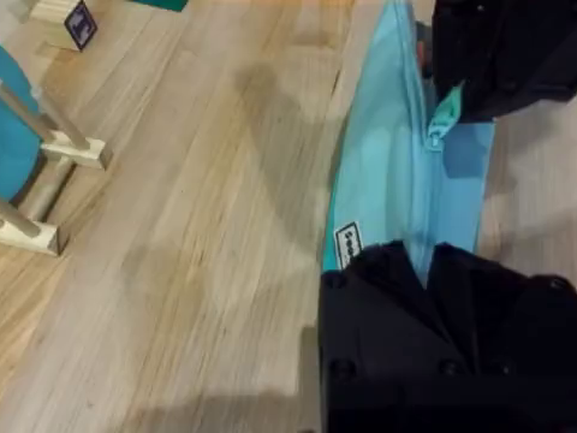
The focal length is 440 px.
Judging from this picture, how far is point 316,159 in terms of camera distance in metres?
0.317

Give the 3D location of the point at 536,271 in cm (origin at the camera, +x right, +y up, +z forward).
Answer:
(15.9, -3.5, 27.2)

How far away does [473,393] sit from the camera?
85 mm

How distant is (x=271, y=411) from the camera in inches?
9.62

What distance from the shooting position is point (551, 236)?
28.3 cm

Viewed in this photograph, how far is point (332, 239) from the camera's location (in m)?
0.260

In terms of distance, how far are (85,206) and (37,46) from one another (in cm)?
16.6

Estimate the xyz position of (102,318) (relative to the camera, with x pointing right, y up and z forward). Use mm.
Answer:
(-112, -62, 272)

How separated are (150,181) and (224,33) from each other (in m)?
0.150

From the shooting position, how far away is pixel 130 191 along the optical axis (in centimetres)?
31.0

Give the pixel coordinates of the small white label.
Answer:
[348, 245]

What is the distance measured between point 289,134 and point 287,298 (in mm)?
125

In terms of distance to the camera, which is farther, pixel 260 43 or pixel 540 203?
pixel 260 43

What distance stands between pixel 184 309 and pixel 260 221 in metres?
0.074

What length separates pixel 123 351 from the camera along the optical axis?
263 mm

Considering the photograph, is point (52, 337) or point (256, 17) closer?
point (52, 337)

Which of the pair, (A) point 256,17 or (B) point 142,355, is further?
(A) point 256,17

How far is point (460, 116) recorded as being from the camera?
221 millimetres
